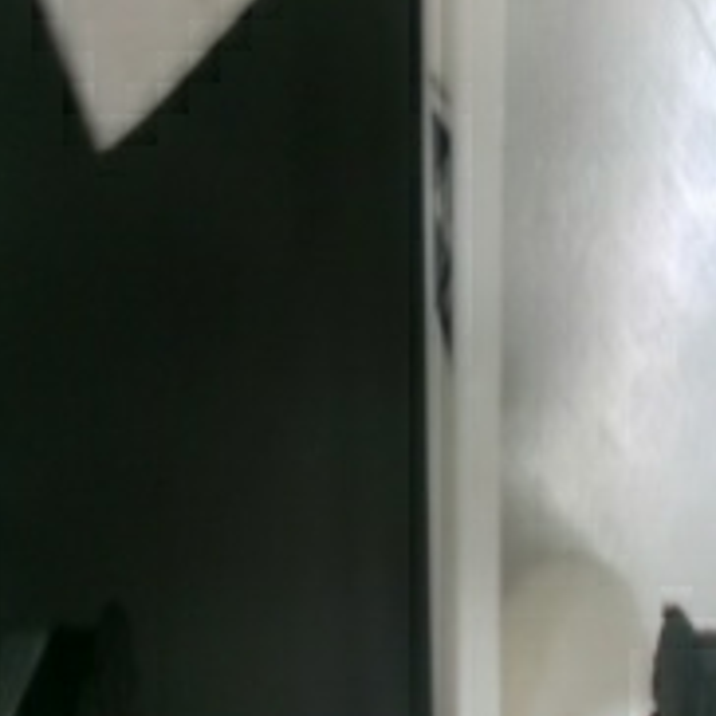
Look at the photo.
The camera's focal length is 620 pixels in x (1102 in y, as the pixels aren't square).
Please report the distance between the lens and the point at (285, 1). Give it in m. Answer in a sentence. Answer: In camera coordinates, the point at (285, 1) has a depth of 0.111 m.
What's the as-the-crow-flies distance from the point at (568, 607) to the point at (682, 155) in m? Answer in a sentence. Answer: The straight-line distance between the point at (568, 607) and the point at (682, 155) is 0.054 m.
I want to know how far the point at (139, 474) is from the camera. Give it in m. Answer in a sentence. Answer: The point at (139, 474) sits 0.127 m from the camera.
How far does the camera sit from the point at (568, 607) in m? Answer in a sentence. Answer: The point at (568, 607) sits 0.127 m from the camera.
